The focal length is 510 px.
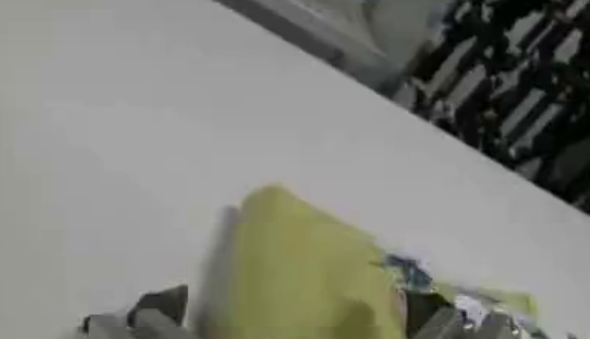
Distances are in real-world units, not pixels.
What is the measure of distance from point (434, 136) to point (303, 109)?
0.737 feet

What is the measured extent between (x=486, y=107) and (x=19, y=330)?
114.0 cm

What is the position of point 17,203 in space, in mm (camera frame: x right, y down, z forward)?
(-122, 15, 214)

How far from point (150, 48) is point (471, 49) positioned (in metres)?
0.997

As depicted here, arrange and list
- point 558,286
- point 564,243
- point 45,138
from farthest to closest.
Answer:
point 564,243 → point 558,286 → point 45,138

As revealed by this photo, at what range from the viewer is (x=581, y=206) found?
4.703ft

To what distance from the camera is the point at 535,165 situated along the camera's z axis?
4.927 ft

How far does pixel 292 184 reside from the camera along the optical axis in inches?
14.02

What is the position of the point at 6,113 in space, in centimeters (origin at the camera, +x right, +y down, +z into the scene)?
(-14.9, -2.9, 25.1)

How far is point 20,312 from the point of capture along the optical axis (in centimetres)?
17.9

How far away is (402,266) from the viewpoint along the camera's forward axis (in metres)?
0.338

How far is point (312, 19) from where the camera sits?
3.365ft

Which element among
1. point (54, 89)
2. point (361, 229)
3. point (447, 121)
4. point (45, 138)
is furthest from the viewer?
point (447, 121)

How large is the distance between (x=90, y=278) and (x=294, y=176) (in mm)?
185

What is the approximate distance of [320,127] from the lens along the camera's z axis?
45.9cm

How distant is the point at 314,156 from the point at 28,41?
22.1 centimetres

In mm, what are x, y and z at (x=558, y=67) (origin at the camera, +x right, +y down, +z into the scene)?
(677, -262, 1342)

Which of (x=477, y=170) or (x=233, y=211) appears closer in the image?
(x=233, y=211)

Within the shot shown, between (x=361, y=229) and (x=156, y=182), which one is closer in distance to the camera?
(x=156, y=182)

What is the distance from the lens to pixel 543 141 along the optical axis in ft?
4.917

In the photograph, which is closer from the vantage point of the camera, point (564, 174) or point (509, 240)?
point (509, 240)

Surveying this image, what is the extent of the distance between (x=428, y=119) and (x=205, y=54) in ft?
2.971

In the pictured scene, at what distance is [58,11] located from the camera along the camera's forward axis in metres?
0.359
